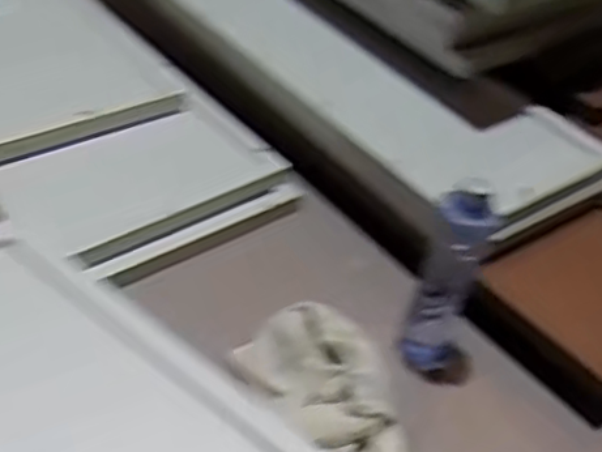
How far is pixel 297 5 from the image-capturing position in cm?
108.4

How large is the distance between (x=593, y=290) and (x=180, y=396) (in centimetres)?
46.6

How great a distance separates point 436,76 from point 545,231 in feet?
0.737

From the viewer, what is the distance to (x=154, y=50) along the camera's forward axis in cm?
105.9

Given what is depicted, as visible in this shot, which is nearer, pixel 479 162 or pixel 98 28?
pixel 479 162

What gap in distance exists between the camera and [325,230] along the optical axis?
0.896m

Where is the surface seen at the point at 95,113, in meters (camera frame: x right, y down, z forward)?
(-0.226, -0.124, 0.922)

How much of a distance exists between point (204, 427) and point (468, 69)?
547 millimetres

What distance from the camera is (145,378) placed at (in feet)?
1.926

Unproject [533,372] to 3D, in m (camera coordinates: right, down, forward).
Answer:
(0.219, 0.139, 0.792)

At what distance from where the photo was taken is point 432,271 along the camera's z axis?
0.810m

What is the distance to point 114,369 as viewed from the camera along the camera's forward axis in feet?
1.928

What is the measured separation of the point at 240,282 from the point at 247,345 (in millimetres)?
65

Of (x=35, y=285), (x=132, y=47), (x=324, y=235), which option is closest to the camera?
(x=35, y=285)

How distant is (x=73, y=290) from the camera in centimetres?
62.0

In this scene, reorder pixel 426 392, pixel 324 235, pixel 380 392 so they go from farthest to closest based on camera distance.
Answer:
pixel 324 235
pixel 426 392
pixel 380 392

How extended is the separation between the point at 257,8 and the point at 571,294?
1.815ft

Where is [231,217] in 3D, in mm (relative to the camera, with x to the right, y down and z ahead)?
(-74, -9, 895)

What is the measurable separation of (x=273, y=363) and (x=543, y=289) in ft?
0.971

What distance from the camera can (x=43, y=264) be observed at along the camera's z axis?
63.2cm

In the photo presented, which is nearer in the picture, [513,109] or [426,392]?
[426,392]

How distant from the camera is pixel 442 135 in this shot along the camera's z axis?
949 mm

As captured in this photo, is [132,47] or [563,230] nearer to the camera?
[563,230]
